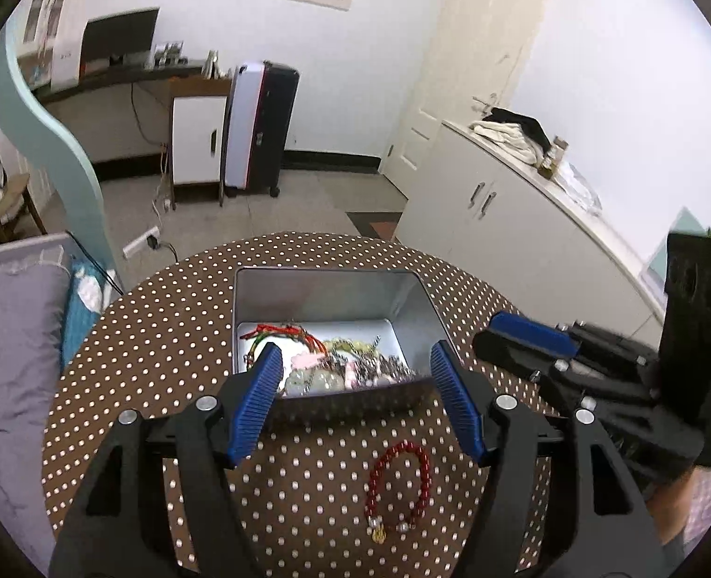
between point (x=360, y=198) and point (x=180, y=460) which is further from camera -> point (x=360, y=198)
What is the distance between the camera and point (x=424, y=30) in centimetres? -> 148.3 cm
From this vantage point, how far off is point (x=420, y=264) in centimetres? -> 35.4 cm
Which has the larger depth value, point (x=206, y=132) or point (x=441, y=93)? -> point (x=441, y=93)
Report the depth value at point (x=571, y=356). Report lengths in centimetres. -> 13.1 cm
